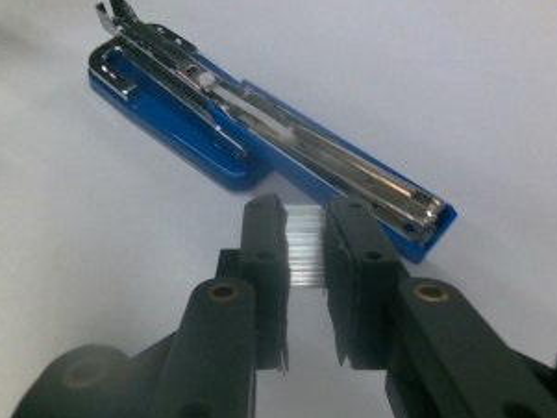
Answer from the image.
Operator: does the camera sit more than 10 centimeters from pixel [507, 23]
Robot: Yep.
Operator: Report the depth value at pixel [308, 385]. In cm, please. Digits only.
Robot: 14.9
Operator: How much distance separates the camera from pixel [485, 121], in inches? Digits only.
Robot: 8.6
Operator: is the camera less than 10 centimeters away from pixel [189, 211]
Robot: Nope.
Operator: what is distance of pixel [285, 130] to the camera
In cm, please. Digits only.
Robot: 17.3
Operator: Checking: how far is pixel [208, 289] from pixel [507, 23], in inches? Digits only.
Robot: 11.2
